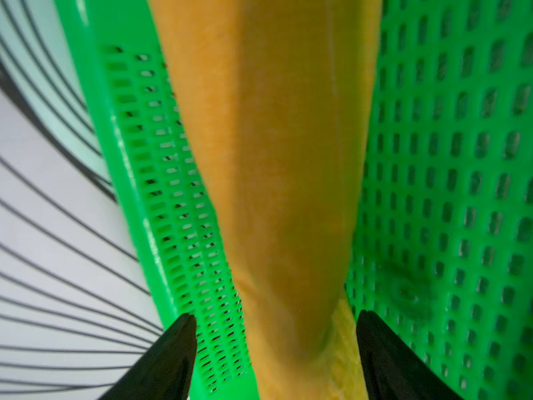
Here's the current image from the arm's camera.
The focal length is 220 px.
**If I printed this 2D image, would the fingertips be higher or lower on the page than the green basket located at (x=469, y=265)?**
lower

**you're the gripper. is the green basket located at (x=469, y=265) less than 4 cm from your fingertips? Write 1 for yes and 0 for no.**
0

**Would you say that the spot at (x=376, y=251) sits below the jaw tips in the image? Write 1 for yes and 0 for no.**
0

